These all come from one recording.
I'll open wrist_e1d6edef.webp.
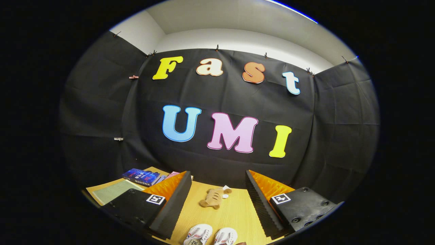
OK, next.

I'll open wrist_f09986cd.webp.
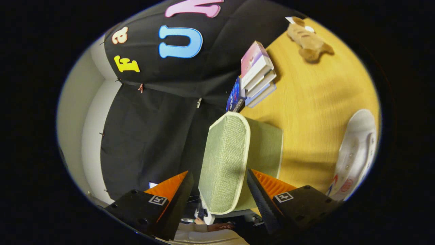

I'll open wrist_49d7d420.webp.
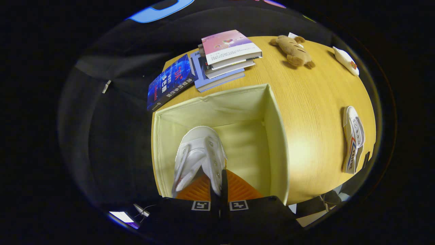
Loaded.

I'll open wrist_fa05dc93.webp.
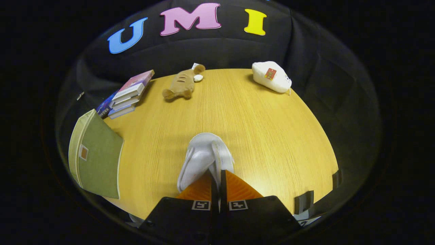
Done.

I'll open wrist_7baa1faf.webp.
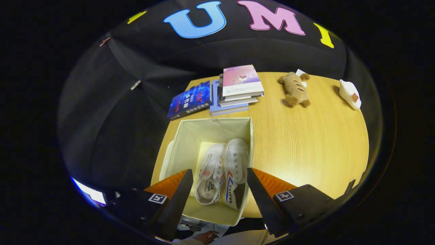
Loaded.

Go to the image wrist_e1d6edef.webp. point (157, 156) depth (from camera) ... 874 mm
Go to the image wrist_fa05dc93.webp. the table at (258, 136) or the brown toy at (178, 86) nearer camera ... the table
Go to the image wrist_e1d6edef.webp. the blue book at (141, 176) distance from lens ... 533 mm
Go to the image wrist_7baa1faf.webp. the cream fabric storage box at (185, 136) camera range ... 313 mm
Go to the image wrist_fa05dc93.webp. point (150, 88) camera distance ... 491 mm
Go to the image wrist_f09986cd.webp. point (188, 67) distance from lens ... 727 mm
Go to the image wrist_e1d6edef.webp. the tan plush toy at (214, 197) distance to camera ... 497 mm
